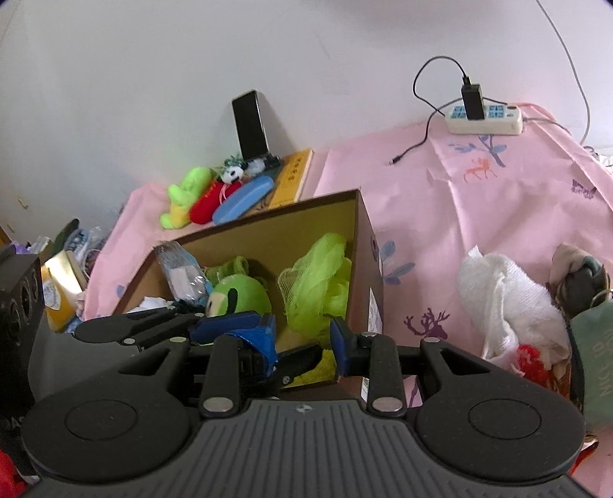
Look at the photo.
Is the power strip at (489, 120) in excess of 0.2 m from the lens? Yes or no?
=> Yes.
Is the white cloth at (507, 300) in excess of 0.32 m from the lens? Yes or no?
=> No.
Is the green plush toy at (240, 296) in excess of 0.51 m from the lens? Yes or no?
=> No.
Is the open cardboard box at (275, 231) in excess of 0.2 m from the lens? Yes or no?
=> Yes.
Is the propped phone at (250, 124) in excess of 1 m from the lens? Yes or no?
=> No.
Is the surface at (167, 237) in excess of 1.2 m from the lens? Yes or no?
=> No.
